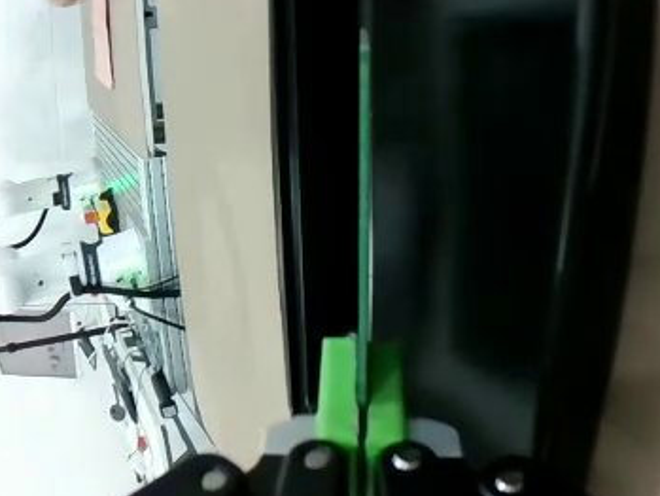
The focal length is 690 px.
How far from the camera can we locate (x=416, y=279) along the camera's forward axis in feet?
0.710

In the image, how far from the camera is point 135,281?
154.7cm

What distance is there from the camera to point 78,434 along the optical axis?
2812 mm

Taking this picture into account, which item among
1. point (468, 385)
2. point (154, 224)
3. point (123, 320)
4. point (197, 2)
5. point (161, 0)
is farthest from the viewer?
point (123, 320)

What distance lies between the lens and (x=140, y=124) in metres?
1.408

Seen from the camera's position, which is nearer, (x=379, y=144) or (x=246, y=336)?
(x=379, y=144)

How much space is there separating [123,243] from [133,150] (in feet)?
0.722

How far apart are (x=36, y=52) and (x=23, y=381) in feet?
4.760

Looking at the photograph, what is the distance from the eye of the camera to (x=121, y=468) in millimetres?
2934

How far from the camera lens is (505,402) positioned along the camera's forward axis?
0.604 ft

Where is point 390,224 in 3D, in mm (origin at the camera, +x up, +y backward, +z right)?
(8, -225, 20)

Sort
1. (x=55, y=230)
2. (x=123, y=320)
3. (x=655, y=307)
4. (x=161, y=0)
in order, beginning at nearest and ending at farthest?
(x=655, y=307) < (x=161, y=0) < (x=123, y=320) < (x=55, y=230)

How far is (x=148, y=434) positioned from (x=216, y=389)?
4.485 ft

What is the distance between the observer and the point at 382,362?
13.9 centimetres

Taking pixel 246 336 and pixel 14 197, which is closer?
pixel 246 336

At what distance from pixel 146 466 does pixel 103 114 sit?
1.060m

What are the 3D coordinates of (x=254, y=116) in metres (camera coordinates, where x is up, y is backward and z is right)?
(0.065, -0.329, -0.038)

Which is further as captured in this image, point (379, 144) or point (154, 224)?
point (154, 224)

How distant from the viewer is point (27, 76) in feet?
9.112

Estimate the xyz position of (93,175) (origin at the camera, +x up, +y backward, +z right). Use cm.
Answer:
(24.3, -224.4, -82.3)

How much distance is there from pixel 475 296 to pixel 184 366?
4.979 ft

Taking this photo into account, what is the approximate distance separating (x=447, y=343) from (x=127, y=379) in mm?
1877

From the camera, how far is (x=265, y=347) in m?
0.378
